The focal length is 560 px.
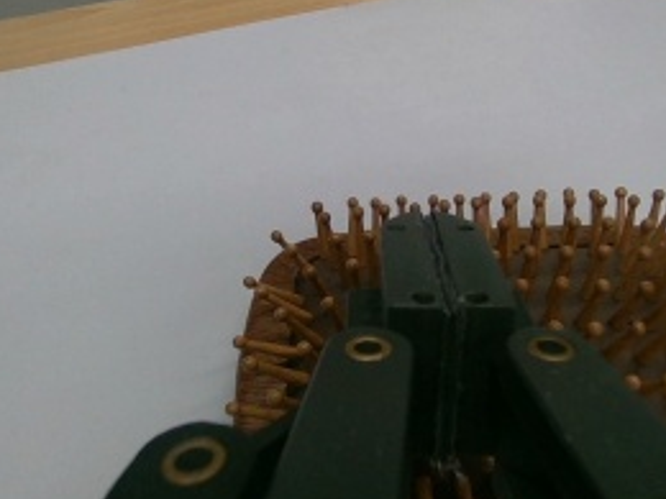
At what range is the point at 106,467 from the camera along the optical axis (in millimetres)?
141

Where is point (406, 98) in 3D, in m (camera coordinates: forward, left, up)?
(0.224, -0.030, 0.062)

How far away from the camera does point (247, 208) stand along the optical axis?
192 mm

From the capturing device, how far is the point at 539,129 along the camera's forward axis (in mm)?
208

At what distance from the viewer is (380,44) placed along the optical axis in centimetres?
25.0

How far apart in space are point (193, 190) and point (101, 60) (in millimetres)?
104

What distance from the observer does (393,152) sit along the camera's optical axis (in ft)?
0.673

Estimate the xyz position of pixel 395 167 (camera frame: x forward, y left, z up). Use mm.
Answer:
(200, -23, 30)

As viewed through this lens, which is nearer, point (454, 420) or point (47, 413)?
point (454, 420)

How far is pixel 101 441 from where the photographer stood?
145 mm

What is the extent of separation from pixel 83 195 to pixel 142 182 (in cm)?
2.0

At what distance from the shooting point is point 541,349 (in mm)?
70

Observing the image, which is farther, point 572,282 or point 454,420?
point 572,282

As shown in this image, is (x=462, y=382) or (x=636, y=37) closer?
(x=462, y=382)

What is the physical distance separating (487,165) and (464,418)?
0.134 m

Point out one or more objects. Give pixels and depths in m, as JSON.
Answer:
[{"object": "bristle field", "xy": [646, 305], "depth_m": 0.112}]

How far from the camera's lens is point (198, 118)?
0.738 feet

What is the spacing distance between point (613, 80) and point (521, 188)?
0.080m
